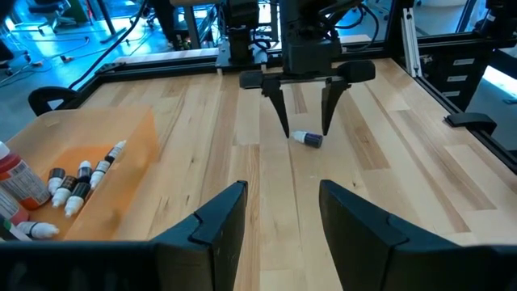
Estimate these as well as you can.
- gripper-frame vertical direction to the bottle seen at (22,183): Down.
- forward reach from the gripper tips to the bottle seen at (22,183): 19.0 centimeters.
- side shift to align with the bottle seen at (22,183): 30.6 centimeters left.
